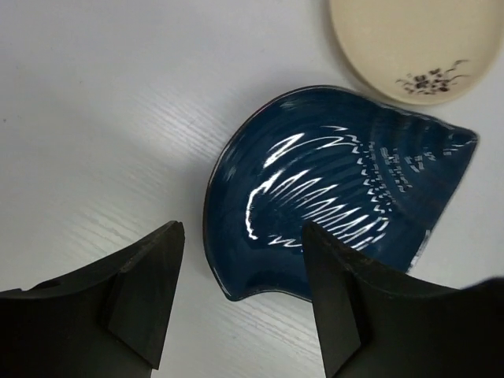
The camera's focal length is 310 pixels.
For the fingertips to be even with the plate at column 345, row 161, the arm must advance seven centimetres.
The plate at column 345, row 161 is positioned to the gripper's right.
